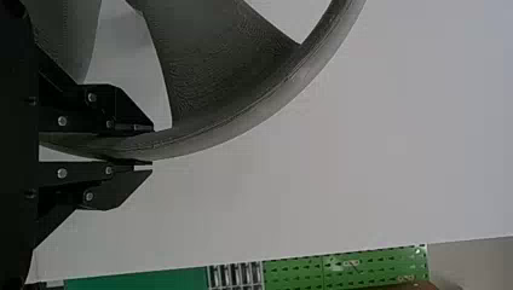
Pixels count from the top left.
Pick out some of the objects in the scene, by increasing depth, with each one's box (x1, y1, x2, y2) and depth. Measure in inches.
- green perforated board: [264, 245, 430, 290]; 47.7 in
- green panel: [323, 245, 428, 290]; 47.7 in
- green panel: [264, 257, 323, 290]; 47.7 in

